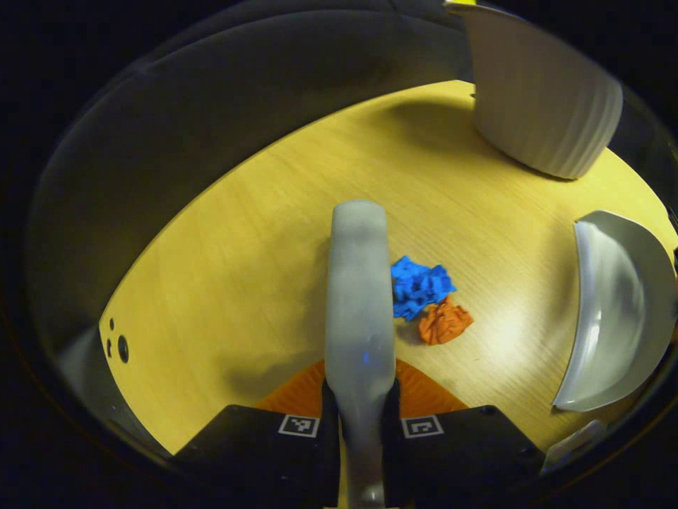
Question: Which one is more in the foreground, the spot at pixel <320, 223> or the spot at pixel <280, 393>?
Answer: spot at pixel <280, 393>

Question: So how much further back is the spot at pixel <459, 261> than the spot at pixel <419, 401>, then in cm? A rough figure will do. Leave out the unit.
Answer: 7

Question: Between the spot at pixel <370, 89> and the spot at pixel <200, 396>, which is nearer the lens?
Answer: spot at pixel <200, 396>

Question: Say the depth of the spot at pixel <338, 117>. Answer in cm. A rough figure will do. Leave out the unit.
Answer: 28

